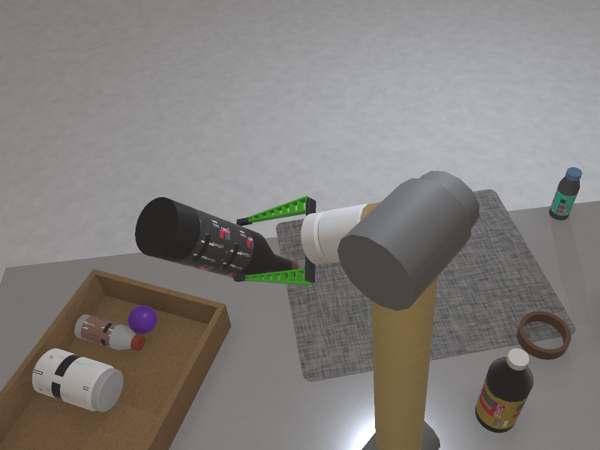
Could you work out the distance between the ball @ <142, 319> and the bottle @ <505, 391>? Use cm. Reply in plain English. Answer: Looks like 66.3 cm.
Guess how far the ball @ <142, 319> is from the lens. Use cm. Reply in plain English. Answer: About 110.9 cm from the camera.
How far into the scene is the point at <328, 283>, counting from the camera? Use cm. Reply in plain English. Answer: It's about 120.7 cm away.
